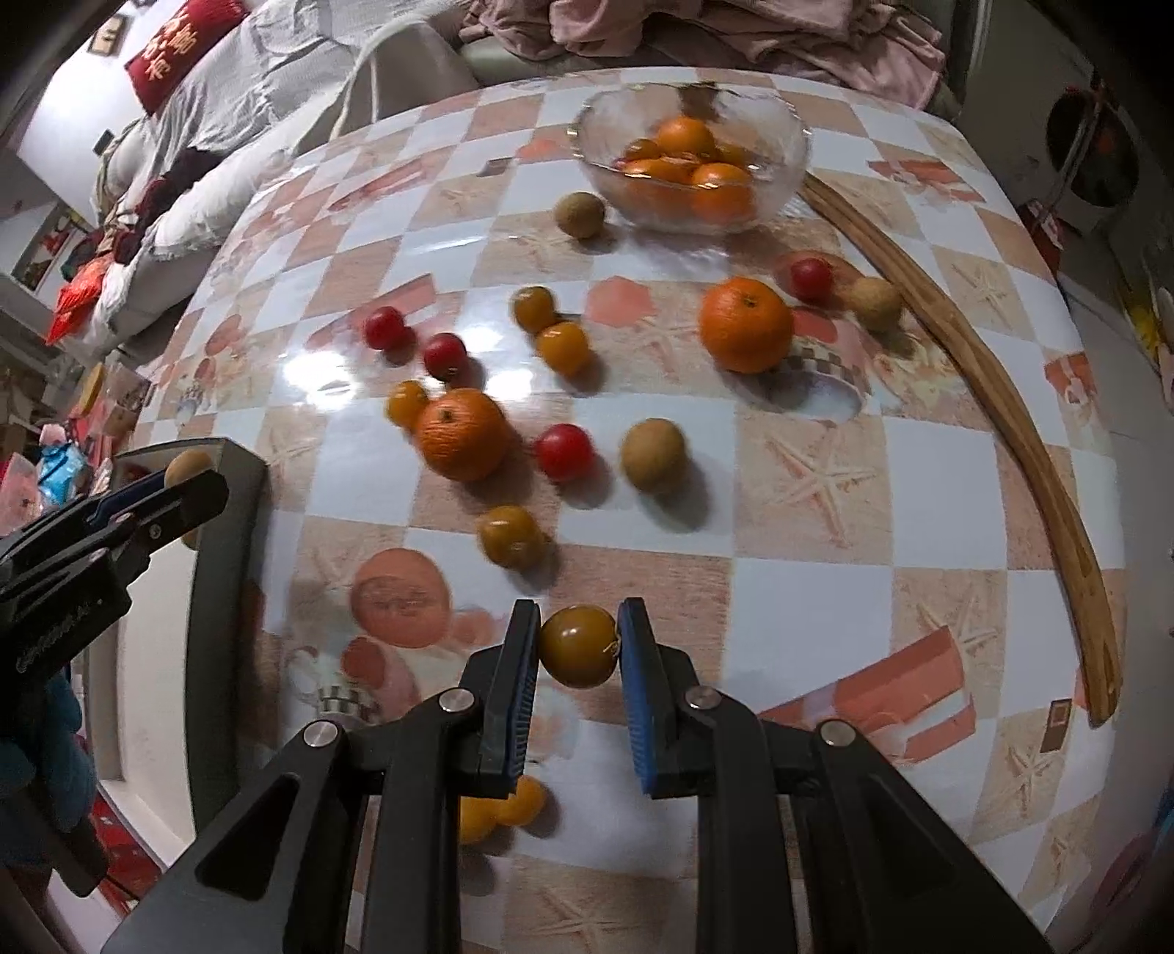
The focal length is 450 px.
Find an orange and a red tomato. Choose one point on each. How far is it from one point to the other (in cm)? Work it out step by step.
Orange: pixel (743, 319), depth ≈ 14.7 cm
Red tomato: pixel (564, 452), depth ≈ 15.9 cm
Difference in the image plane ≈ 8.1 cm
Depth difference = 15.9 - 14.7 = 1.2 cm
Total distance = sqrt(difference in the image plane^2 + depth difference^2) = sqrt(8.1^2 + 1.2^2) = 8.2 cm
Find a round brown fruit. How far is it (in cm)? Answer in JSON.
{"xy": [577, 641], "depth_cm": 10.7}
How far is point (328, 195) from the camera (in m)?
0.300
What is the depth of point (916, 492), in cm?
14.3
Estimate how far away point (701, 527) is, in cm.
15.9
